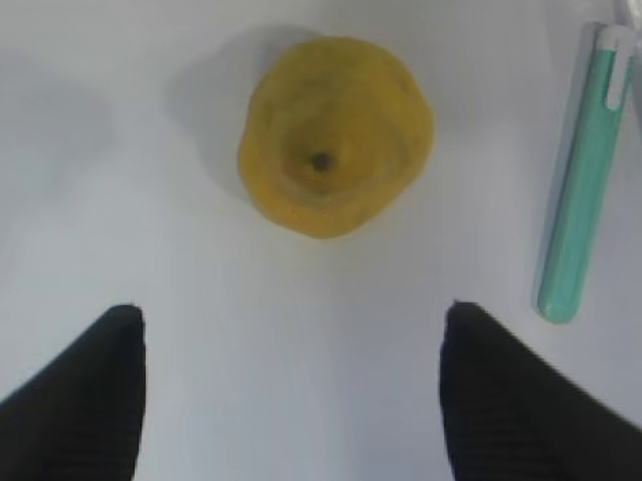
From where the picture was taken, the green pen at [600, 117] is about 11.3in away.
